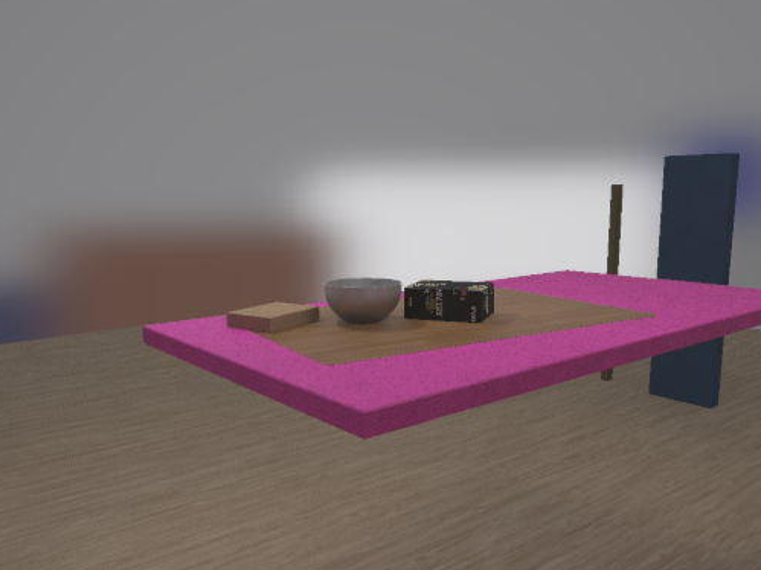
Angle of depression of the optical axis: 8 degrees
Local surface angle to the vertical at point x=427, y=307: 0 degrees
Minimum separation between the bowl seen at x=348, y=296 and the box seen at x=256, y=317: 1.8 cm
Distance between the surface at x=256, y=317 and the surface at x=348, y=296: 14.3 cm
